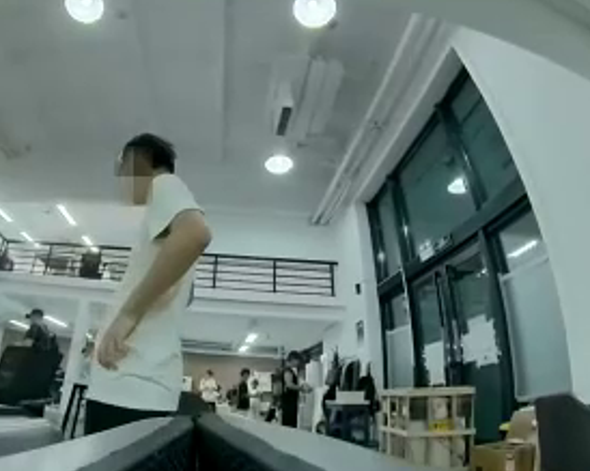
In this image, the depth of the spot at (311,16) is roughly 11.6 feet.
Relative to the camera, the spot at (41,110) sits at a depth of 14.8 feet.
The vector from the spot at (93,41) to the spot at (9,20) has a length of 4.5 feet.
From the viewpoint of this photo, the spot at (444,321) is 13.0 feet away.
In this photo, of the spot at (93,41) and the spot at (255,123), the one closer to the camera is the spot at (93,41).
